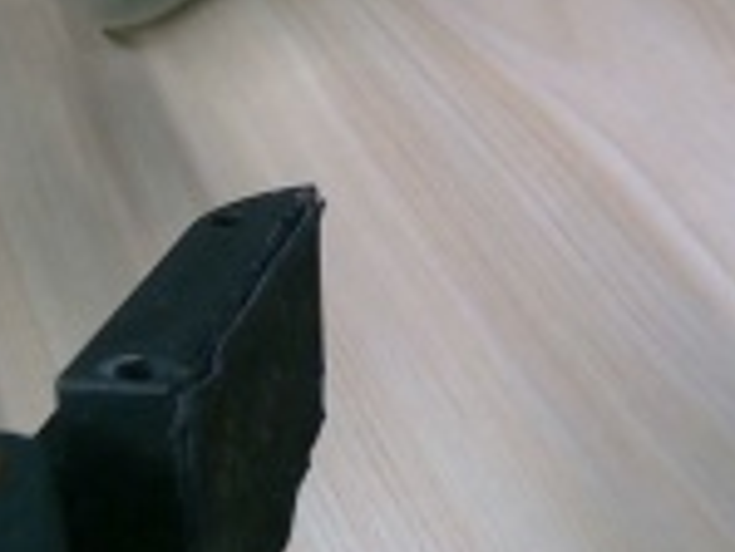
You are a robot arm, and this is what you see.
Q: the depth at pixel (239, 145)? Answer in millimetres. No need to be exact. Digits only.
A: 258
Q: Which sits further from the lens, pixel (61, 110) or pixel (604, 71)?
A: pixel (61, 110)
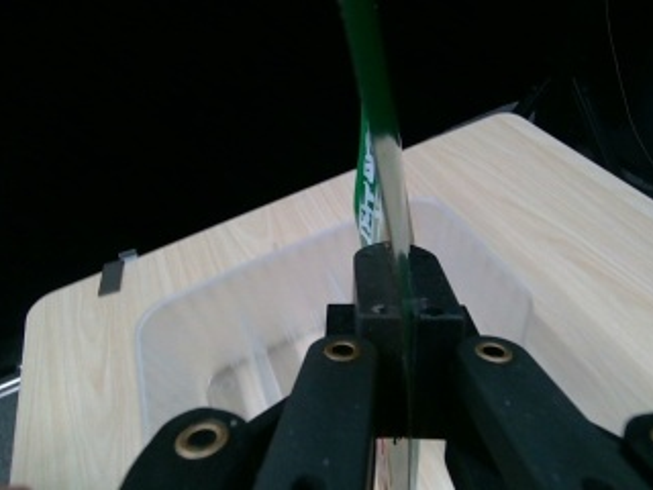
Q: the depth at pixel (190, 321)? Answer in millimetres. No need to be exact. Digits only.
A: 331
Q: Which sits further from the lens, pixel (576, 211) or pixel (105, 254)?
A: pixel (105, 254)
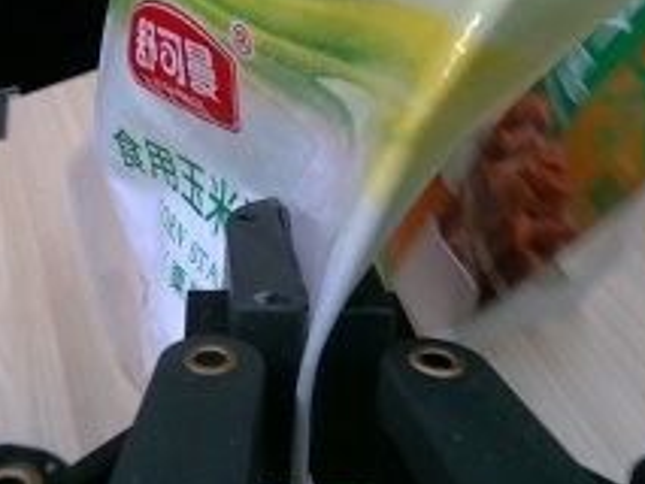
Q: the depth at pixel (86, 400)? Answer in millimetres. No need to be exact. Digits only.
A: 327
Q: Which sits further from the lens, pixel (516, 349) or pixel (152, 446)?
A: pixel (516, 349)
